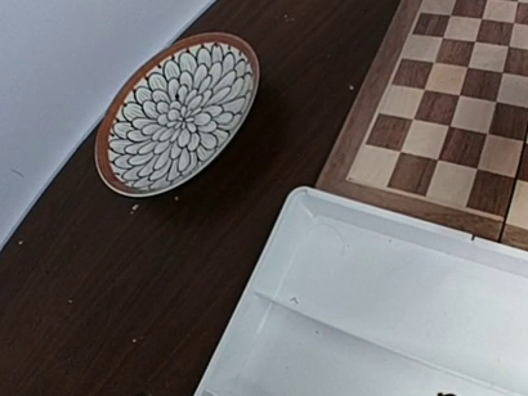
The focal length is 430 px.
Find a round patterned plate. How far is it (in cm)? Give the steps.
Pixel: (180, 108)
Endpoints: (106, 183), (245, 44)
Apparent span = sqrt((245 - 106)**2 + (183 - 44)**2) = 197 px
True span ~ 20.4 cm
Depth = focal length * true span / apparent span = 430 * 20.4 / 197 = 44.5 cm
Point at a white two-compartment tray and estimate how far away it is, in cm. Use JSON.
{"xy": [372, 311], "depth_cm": 29.3}
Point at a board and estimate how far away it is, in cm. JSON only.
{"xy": [441, 143], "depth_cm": 30.6}
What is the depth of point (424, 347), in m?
0.27
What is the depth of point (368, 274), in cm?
30.6
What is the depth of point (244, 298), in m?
0.30
